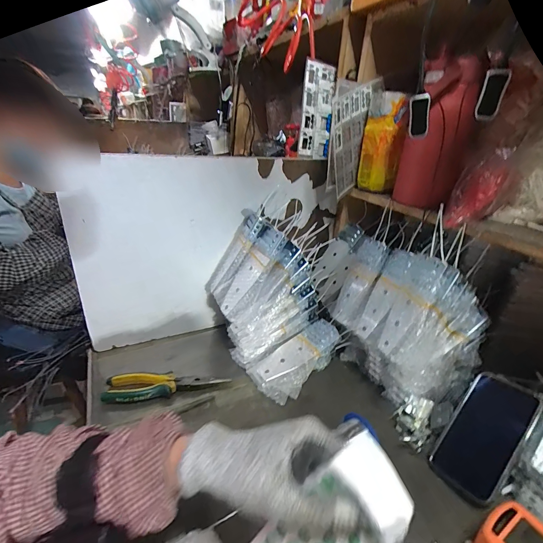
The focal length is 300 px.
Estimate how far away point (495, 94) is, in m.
0.38
